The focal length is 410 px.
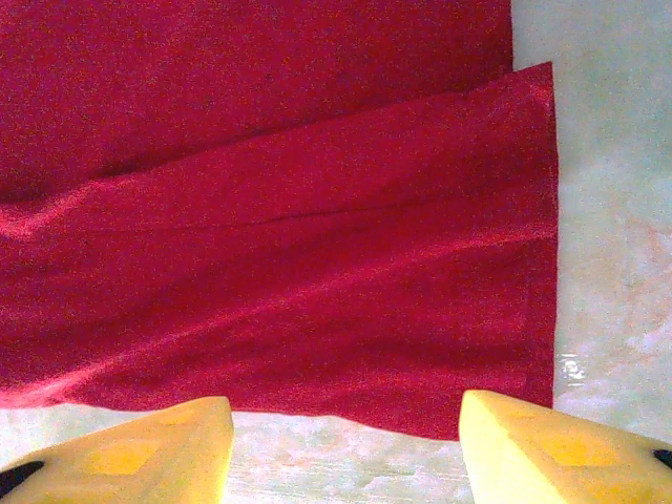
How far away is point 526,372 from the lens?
0.161m

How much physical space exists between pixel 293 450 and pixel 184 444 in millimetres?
144

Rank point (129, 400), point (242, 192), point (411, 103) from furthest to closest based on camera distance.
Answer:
point (129, 400) → point (242, 192) → point (411, 103)

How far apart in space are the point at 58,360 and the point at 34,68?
13.5cm

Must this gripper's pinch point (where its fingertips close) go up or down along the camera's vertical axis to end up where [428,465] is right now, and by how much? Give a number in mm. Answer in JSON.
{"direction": "down", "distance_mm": 60}

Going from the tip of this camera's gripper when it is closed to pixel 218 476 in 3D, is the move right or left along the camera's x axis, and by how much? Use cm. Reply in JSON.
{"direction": "left", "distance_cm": 2.7}

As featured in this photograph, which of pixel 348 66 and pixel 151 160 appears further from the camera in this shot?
pixel 151 160

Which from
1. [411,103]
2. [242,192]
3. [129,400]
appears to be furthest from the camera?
[129,400]

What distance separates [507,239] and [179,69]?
0.139 metres

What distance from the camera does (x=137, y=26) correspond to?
6.07 inches

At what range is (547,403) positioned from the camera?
6.44 inches

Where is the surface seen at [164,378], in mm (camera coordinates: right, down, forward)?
(-85, 61, 197)

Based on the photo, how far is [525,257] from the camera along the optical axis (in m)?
0.150

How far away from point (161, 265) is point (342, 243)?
84mm

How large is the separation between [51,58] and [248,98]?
0.085 metres

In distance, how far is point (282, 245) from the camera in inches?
6.51

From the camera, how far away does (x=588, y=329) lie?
154mm

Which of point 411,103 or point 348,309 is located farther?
point 348,309

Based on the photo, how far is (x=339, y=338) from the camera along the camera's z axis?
0.174 metres

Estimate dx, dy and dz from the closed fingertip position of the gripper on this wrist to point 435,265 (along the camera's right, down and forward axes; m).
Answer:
(0.035, -0.032, 0.064)

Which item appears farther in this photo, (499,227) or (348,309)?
(348,309)

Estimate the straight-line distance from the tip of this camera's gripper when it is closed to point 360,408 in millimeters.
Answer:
93

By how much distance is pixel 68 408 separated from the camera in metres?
0.220

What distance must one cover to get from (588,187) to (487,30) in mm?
63

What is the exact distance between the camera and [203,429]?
0.077m

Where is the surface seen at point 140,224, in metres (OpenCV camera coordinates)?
(-0.086, -0.012, 0.176)

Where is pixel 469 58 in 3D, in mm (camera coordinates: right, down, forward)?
(44, -65, 136)
